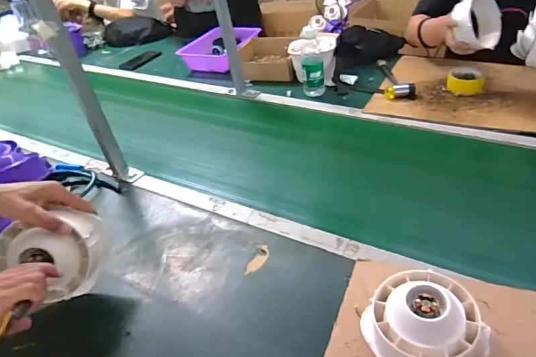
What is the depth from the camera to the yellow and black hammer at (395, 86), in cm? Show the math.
Edges: (377, 64), (416, 96)
Physical size across the view: about 14.5 cm
Size in the image = sqrt((416 - 377)^2 + (96 - 64)^2) = 50 px
Focal length: about 400 px
Distance from the camera = focal length * physical size / size in the image = 400 * 14.5 / 50 = 116.0 cm
